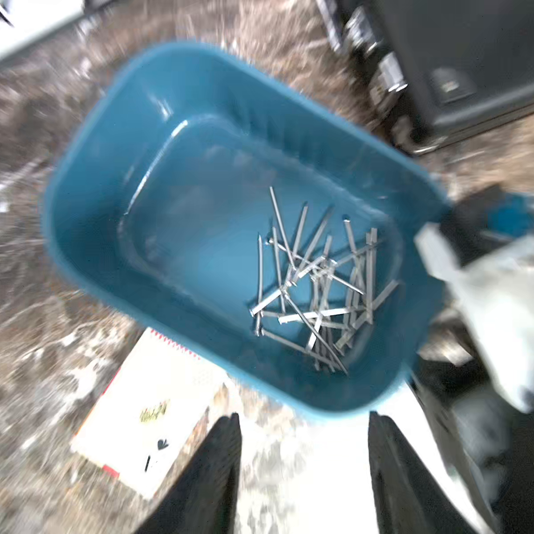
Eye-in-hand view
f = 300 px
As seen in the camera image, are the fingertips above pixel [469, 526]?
Yes
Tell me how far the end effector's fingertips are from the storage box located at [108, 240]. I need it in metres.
Roughly 0.207 metres
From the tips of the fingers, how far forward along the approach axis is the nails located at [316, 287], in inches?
Roughly 5.8 inches
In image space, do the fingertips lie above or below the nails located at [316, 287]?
Below
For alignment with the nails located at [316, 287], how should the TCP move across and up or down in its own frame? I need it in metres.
Right by 0.008 metres, down by 0.041 metres
